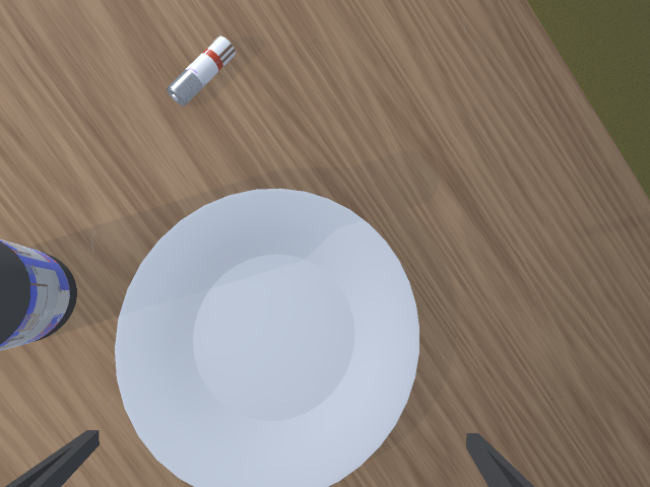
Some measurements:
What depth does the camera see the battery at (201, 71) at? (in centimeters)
About 25.8 centimeters.
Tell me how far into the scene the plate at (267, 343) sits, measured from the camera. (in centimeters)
I'd estimate 25.9 centimeters.
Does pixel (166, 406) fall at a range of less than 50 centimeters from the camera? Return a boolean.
True
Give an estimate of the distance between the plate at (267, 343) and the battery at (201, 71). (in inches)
About 6.8 inches apart.
